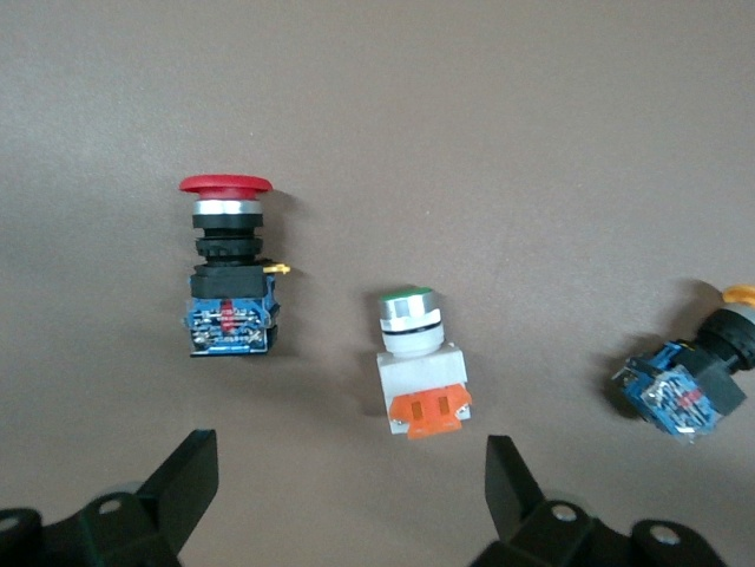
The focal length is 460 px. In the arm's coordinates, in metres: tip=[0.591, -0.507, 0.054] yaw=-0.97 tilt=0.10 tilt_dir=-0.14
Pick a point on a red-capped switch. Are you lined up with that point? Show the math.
Red-capped switch: at (228, 266)
Where the gripper would land: (352, 414)
Error right in the picture ≈ -0.050 m
Error up in the picture ≈ 0.073 m
Picture right, in the arm's axes = (cos(yaw), sin(yaw)) = (cos(-0.97), sin(-0.97)) = (0.565, -0.825)
Picture up, in the arm's axes = (-sin(yaw), cos(yaw)) = (0.825, 0.565)
Move = error right * picture right + error up * picture up = -0.050 * (0.565, -0.825) + 0.073 * (0.825, 0.565) = (0.032, 0.082) m
New position = tip + move = (0.591, -0.507) + (0.032, 0.082) = (0.623, -0.425) m
Length of the move = sqrt(0.032^2 + 0.082^2) = 0.088 m
Lined up (within 0.02 m)? 0.088 >= 0.02, so no
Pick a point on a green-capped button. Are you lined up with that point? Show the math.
Green-capped button: at (418, 359)
Where the gripper would land: (352, 414)
Error right in the picture ≈ 0.029 m
Error up in the picture ≈ 0.031 m
Picture right, in the arm's axes = (cos(yaw), sin(yaw)) = (cos(-0.97), sin(-0.97)) = (0.565, -0.825)
Picture up, in the arm's axes = (-sin(yaw), cos(yaw)) = (0.825, 0.565)
Move = error right * picture right + error up * picture up = 0.029 * (0.565, -0.825) + 0.031 * (0.825, 0.565) = (0.042, -0.006) m
New position = tip + move = (0.591, -0.507) + (0.042, -0.006) = (0.633, -0.513) m
Length of the move = sqrt(0.042^2 + (-0.006)^2) = 0.042 m
Lined up (within 0.02 m)? 0.042 >= 0.02, so no
